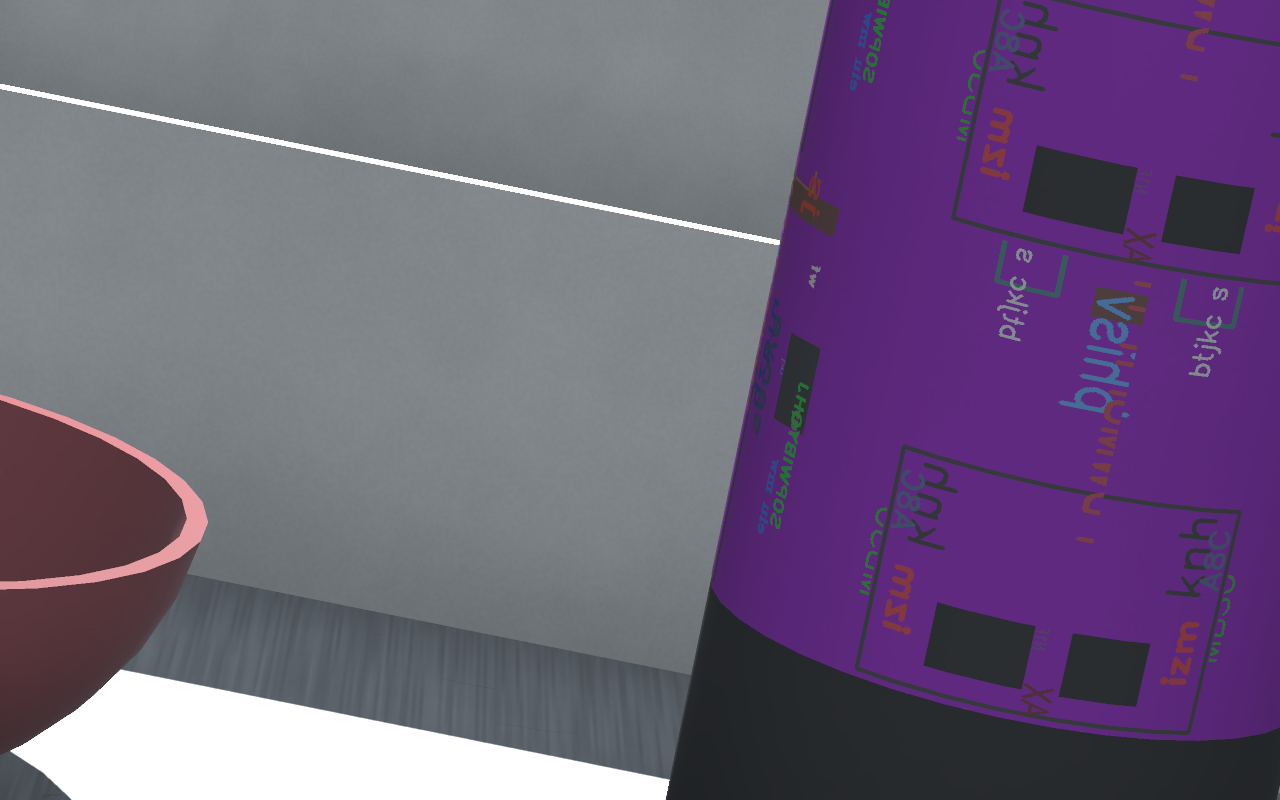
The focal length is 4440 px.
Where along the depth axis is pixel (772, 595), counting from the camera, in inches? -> 24.6
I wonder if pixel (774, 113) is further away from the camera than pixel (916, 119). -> yes
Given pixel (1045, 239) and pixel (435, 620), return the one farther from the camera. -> pixel (435, 620)
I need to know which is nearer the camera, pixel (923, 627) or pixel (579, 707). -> pixel (923, 627)
